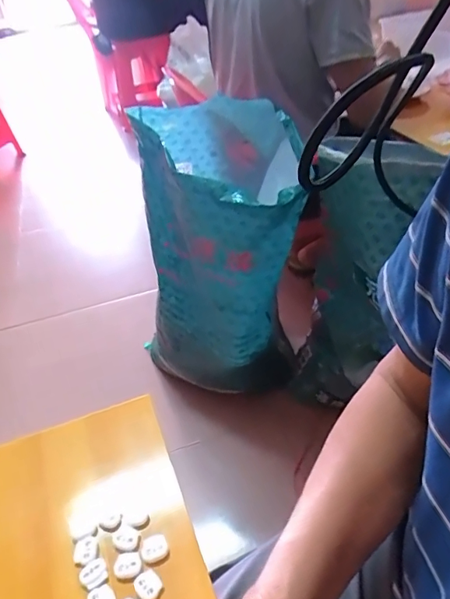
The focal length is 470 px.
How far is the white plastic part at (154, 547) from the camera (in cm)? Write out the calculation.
Edges: (154, 534), (154, 564)
True size ≈ 2.5 cm
Size in the image = 564 - 534 = 30 px
Depth = focal length * true size / size in the image = 470 * 2.5 / 30 = 39.2 cm
